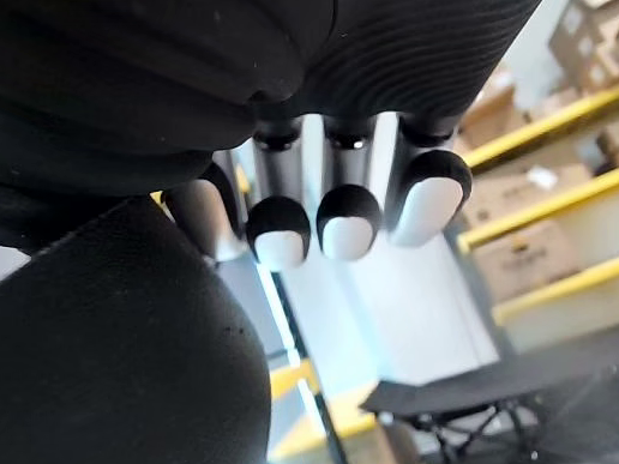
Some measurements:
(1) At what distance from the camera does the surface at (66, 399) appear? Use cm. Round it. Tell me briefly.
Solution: Along the camera's viewing axis, the surface at (66, 399) is 6 cm out.
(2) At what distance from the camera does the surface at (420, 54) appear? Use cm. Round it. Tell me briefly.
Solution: Along the camera's viewing axis, the surface at (420, 54) is 8 cm out.
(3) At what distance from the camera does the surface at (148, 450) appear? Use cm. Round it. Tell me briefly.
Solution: Along the camera's viewing axis, the surface at (148, 450) is 7 cm out.
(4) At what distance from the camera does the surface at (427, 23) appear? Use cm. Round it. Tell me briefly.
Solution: Along the camera's viewing axis, the surface at (427, 23) is 7 cm out.
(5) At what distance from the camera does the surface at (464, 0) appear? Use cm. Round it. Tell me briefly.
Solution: Along the camera's viewing axis, the surface at (464, 0) is 7 cm out.
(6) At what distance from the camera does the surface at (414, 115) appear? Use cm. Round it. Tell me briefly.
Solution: Along the camera's viewing axis, the surface at (414, 115) is 10 cm out.
